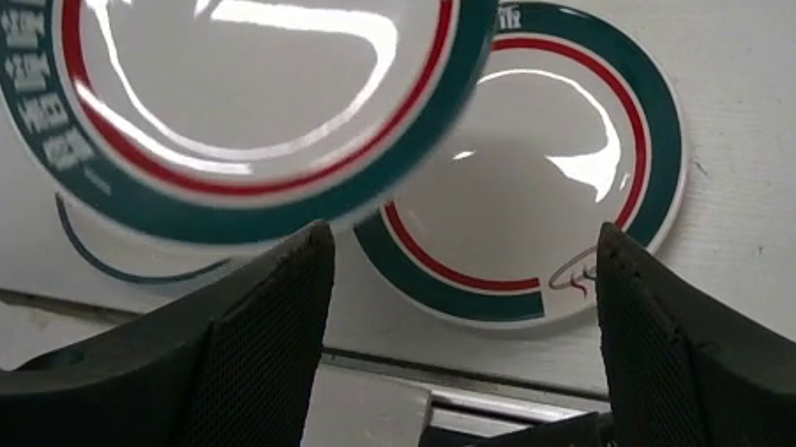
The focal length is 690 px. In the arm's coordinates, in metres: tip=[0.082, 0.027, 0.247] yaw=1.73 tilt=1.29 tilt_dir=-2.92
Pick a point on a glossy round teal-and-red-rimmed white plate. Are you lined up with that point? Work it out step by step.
Glossy round teal-and-red-rimmed white plate: pixel (233, 57)
Spot straight below the gripper: (585, 364)
Offset right in the picture ≈ -0.117 m
Offset up in the picture ≈ 0.102 m
Picture right, in the arm's axes = (cos(yaw), sin(yaw)) = (cos(1.73), sin(1.73)) = (-0.159, 0.987)
Picture up, in the arm's axes = (-sin(yaw), cos(yaw)) = (-0.987, -0.159)
Move = offset right × picture right + offset up × picture up = -0.117 × (-0.159, 0.987) + 0.102 × (-0.987, -0.159) = (-0.082, -0.132) m
Goal = tip + move = (0.082, 0.027) + (-0.082, -0.132) = (0.000, -0.105) m
Distance to move = √((-0.082)² + (-0.132)²) = 0.155 m
Lined up (within 0.02 m)? 0.155 ≥ 0.02, so no
